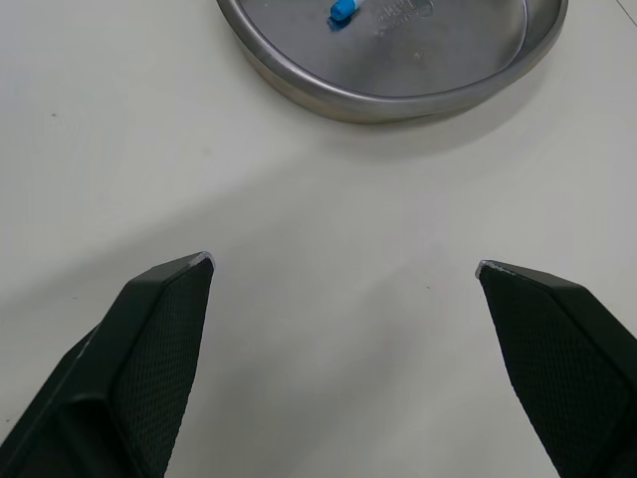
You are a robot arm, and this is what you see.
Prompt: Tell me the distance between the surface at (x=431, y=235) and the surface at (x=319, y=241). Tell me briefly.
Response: roughly 4.6 cm

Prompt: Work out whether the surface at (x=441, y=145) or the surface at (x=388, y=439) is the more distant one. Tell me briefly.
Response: It's the surface at (x=441, y=145).

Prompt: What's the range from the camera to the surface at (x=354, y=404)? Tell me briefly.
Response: Its depth is about 12.8 cm.

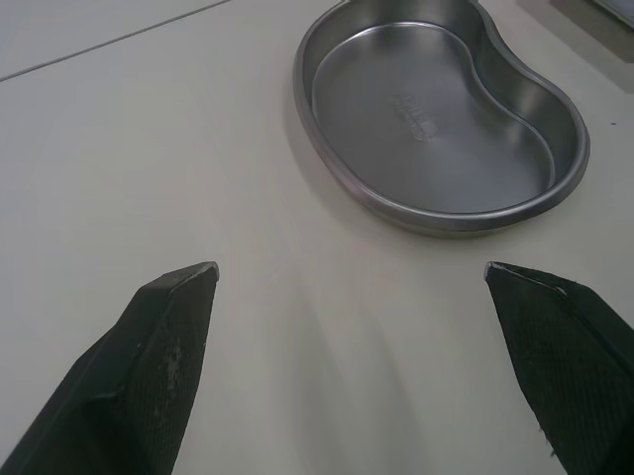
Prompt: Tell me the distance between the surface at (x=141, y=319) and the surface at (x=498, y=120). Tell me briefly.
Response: roughly 19.8 cm

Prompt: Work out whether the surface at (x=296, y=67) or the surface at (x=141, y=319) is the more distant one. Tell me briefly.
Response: It's the surface at (x=296, y=67).

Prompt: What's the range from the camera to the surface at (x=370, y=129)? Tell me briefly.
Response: Its depth is about 21.0 cm.

